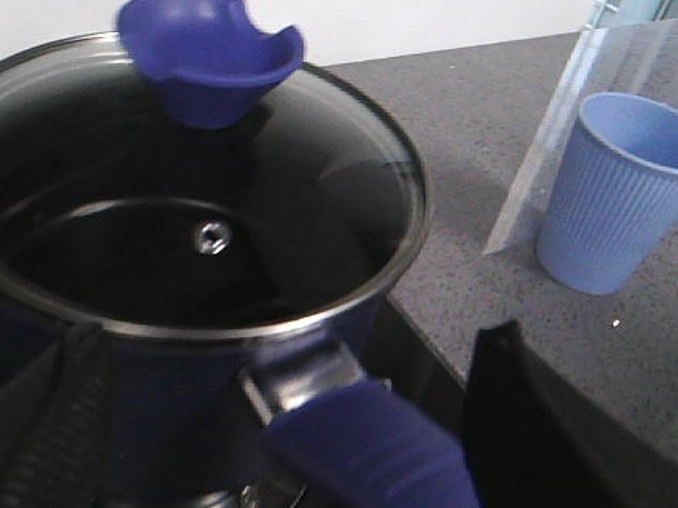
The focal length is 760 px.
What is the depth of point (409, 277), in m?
0.442
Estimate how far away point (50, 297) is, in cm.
19.8
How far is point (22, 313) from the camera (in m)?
0.198
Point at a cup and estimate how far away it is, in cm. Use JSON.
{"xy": [598, 217], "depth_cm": 43.3}
